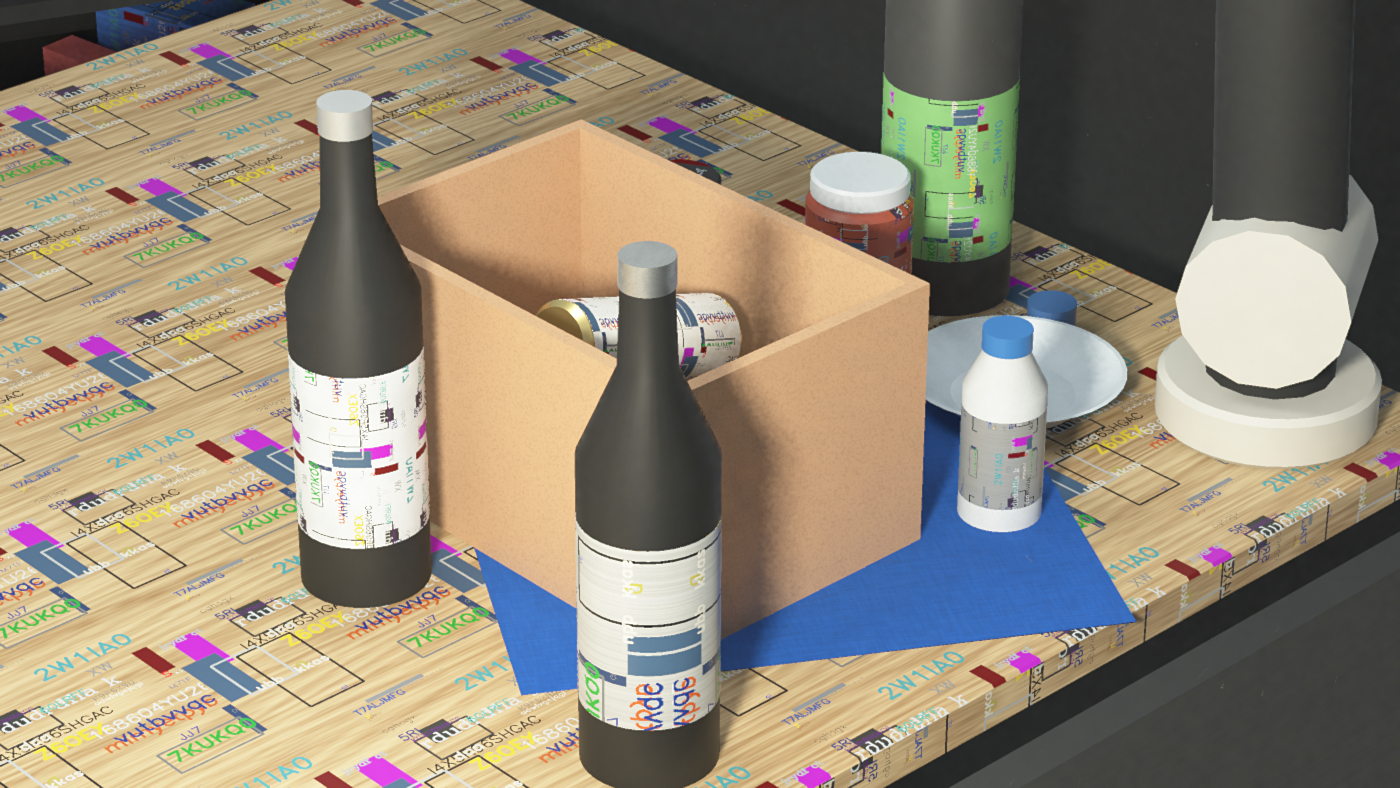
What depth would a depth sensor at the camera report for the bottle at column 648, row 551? It's 191cm away.
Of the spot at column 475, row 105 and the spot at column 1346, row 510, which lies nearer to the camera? Closer: the spot at column 1346, row 510
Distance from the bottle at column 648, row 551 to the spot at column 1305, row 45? approx 54cm
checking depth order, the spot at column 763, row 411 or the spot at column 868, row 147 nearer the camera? The nearer one is the spot at column 763, row 411.
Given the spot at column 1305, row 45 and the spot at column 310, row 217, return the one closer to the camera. The spot at column 1305, row 45 is nearer the lens.
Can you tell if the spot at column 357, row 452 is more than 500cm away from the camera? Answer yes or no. No.
